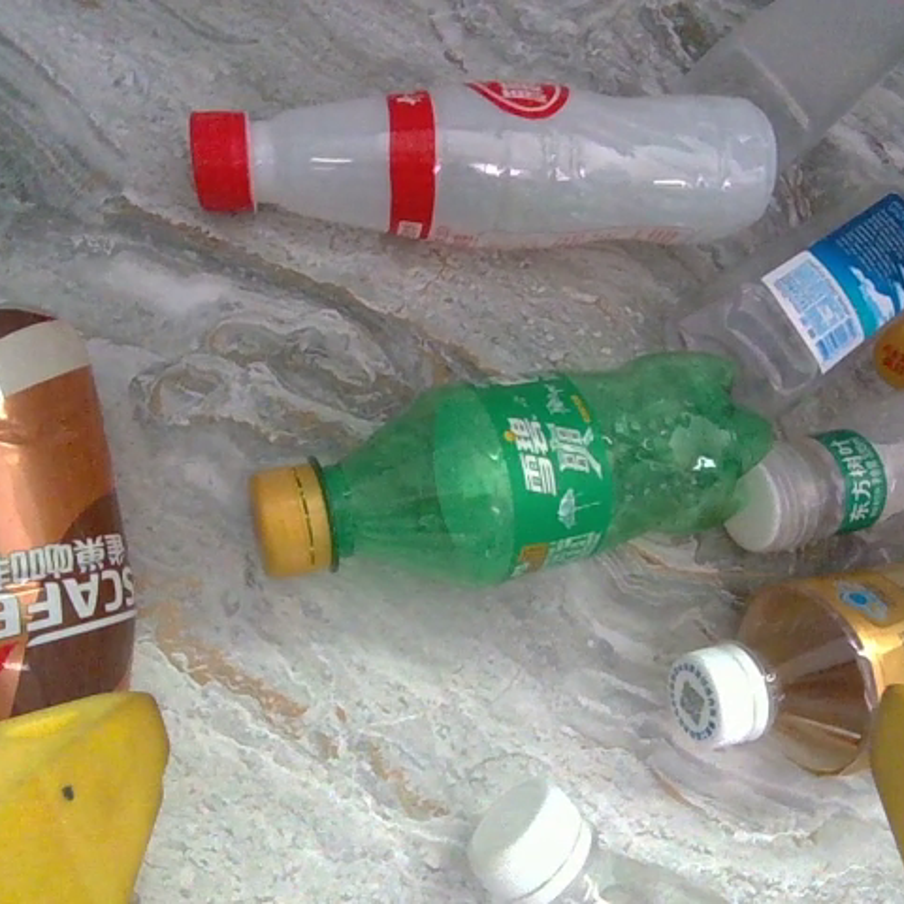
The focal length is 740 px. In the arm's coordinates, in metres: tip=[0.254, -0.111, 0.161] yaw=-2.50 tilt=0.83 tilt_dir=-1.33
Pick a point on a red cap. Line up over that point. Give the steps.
Red cap: at (223, 161)
Where the gripper would land: (323, 703)
Offset right in the picture ≈ -0.048 m
Offset up in the picture ≈ 0.158 m
Picture right, in the arm's axes = (cos(yaw), sin(yaw)) = (cos(-2.50), sin(-2.50)) = (-0.801, -0.598)
Picture up, in the arm's axes = (-sin(yaw), cos(yaw)) = (0.598, -0.801)
Move = offset right × picture right + offset up × picture up = -0.048 × (-0.801, -0.598) + 0.158 × (0.598, -0.801) = (0.133, -0.098) m
Goal = tip + move = (0.254, -0.111) + (0.133, -0.098) = (0.387, -0.209) m
Length of the move = √(0.133² + (-0.098)²) = 0.165 m
Lined up already (within 0.02 m)? 0.165 ≥ 0.02, so no
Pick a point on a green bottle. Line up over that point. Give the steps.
Green bottle: at (533, 471)
Where the gripper would land: (323, 703)
Offset right in the picture ≈ 0.041 m
Offset up in the picture ≈ 0.060 m
Picture right, in the arm's axes = (cos(yaw), sin(yaw)) = (cos(-2.50), sin(-2.50)) = (-0.801, -0.598)
Picture up, in the arm's axes = (-sin(yaw), cos(yaw)) = (0.598, -0.801)
Move = offset right × picture right + offset up × picture up = 0.041 × (-0.801, -0.598) + 0.060 × (0.598, -0.801) = (0.003, -0.073) m
Goal = tip + move = (0.254, -0.111) + (0.003, -0.073) = (0.257, -0.184) m
Length of the move = √(0.003² + (-0.073)²) = 0.073 m
Lined up already (within 0.02 m)? 0.073 ≥ 0.02, so no
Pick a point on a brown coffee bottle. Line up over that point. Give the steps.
Brown coffee bottle: at (6, 509)
Where the gripper would land: (323, 703)
Offset right in the picture ≈ -0.079 m
Offset up in the picture ≈ 0.041 m
Picture right, in the arm's axes = (cos(yaw), sin(yaw)) = (cos(-2.50), sin(-2.50)) = (-0.801, -0.598)
Picture up, in the arm's axes = (-sin(yaw), cos(yaw)) = (0.598, -0.801)
Move = offset right × picture right + offset up × picture up = -0.079 × (-0.801, -0.598) + 0.041 × (0.598, -0.801) = (0.088, 0.014) m
Goal = tip + move = (0.254, -0.111) + (0.088, 0.014) = (0.342, -0.097) m
Length of the move = √(0.088² + 0.014²) = 0.089 m
Lined up already (within 0.02 m)? 0.089 ≥ 0.02, so no
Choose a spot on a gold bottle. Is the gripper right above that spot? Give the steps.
Gold bottle: at (872, 650)
Where the gripper would land: (323, 703)
Offset right in the picture ≈ 0.154 m
Offset up in the picture ≈ 0.016 m
Picture right, in the arm's axes = (cos(yaw), sin(yaw)) = (cos(-2.50), sin(-2.50)) = (-0.801, -0.598)
Picture up, in the arm's axes = (-sin(yaw), cos(yaw)) = (0.598, -0.801)
Move = offset right × picture right + offset up × picture up = 0.154 × (-0.801, -0.598) + 0.016 × (0.598, -0.801) = (-0.114, -0.105) m
Goal = tip + move = (0.254, -0.111) + (-0.114, -0.105) = (0.140, -0.216) m
Length of the move = √((-0.114)² + (-0.105)²) = 0.155 m
Lined up (within 0.02 m)? 0.155 ≥ 0.02, so no
